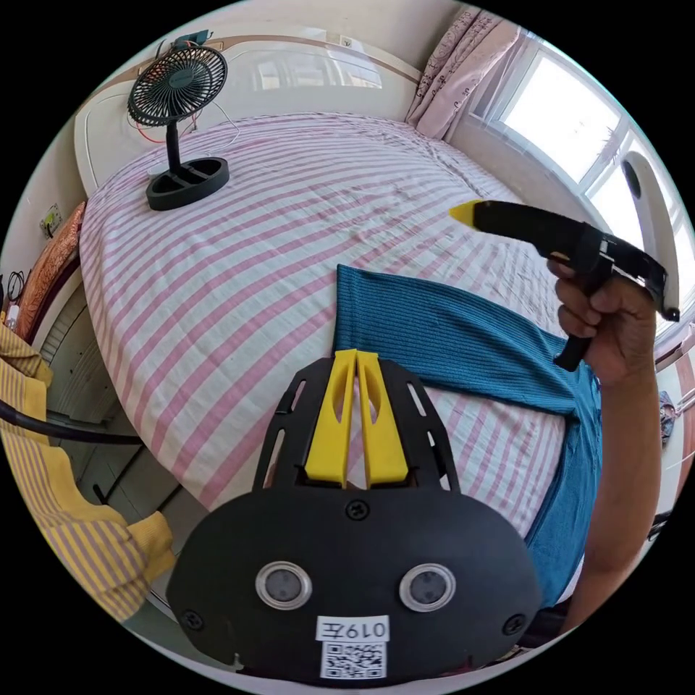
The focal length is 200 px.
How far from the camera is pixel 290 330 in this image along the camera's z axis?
23.8cm

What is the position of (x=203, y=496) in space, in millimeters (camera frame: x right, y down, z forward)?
(-165, 164, 157)

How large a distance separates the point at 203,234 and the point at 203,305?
15.5cm

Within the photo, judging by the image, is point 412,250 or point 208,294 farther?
point 412,250

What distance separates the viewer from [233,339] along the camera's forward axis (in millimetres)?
212

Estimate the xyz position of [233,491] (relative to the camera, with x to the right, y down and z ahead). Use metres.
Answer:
(-0.120, 0.144, 0.159)

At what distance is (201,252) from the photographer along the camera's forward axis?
0.798 ft

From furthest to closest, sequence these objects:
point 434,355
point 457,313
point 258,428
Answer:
point 457,313
point 434,355
point 258,428

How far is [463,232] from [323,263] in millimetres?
430

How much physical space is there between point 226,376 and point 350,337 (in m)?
0.15

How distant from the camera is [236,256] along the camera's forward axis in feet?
0.84

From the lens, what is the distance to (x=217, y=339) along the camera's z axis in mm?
207

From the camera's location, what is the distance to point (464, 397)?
277 millimetres

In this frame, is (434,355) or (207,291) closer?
(207,291)

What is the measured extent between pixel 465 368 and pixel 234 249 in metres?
0.41

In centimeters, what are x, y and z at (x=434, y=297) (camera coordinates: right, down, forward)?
(14.4, -9.1, 32.3)

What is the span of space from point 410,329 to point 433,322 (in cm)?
4.7

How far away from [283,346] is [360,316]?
0.365 ft

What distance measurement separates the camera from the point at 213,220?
274 millimetres

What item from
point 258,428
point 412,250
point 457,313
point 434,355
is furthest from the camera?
point 412,250

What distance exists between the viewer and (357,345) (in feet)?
0.85

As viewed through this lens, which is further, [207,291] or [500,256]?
[500,256]

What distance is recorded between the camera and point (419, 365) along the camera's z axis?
27.2cm
